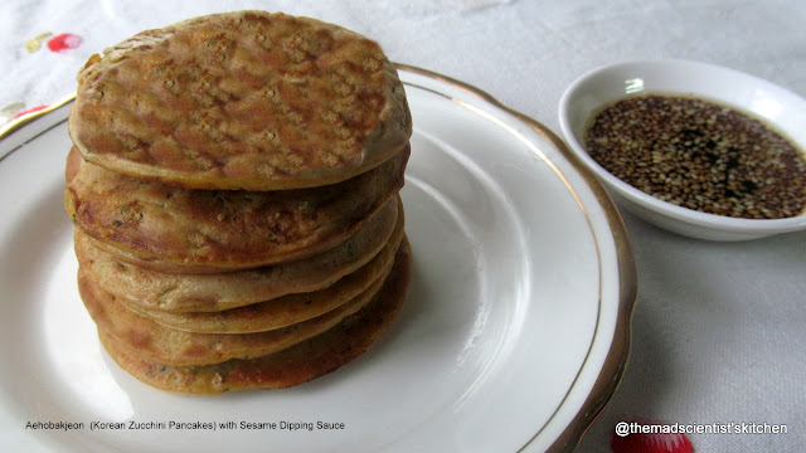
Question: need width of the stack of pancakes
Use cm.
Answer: It measures about 8.5 cm.

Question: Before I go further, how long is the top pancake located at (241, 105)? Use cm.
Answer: It's 8.4 cm long.

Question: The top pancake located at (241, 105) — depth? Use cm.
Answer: Estimated at 21.3 cm.

